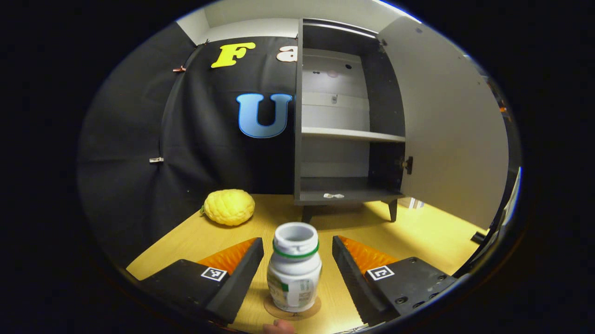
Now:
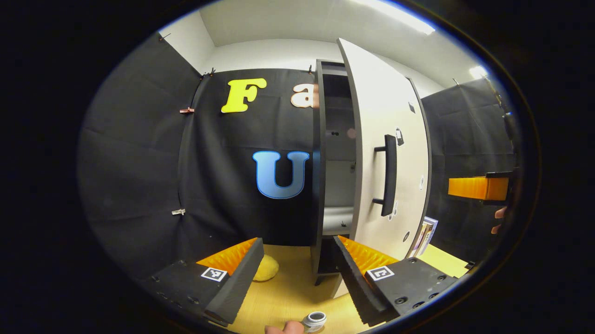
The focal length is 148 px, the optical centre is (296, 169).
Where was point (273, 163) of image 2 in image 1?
[256, 103]
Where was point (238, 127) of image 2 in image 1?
[225, 77]
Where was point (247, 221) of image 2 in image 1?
[225, 164]
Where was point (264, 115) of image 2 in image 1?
[250, 67]
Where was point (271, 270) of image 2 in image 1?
[245, 205]
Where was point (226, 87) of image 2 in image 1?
[218, 50]
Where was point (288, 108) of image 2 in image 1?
[274, 62]
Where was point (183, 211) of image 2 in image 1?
[161, 160]
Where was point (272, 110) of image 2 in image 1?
[259, 63]
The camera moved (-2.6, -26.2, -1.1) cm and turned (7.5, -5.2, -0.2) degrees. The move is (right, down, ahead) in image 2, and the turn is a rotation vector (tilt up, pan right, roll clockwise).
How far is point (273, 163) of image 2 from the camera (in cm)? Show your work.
Match in image 1: (256, 103)
Lens distortion: too large to triangulate
Estimated depth ≈ 78.5 cm
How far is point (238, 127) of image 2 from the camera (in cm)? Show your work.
Match in image 1: (225, 77)
Lens distortion: too large to triangulate
Estimated depth ≈ 77.9 cm
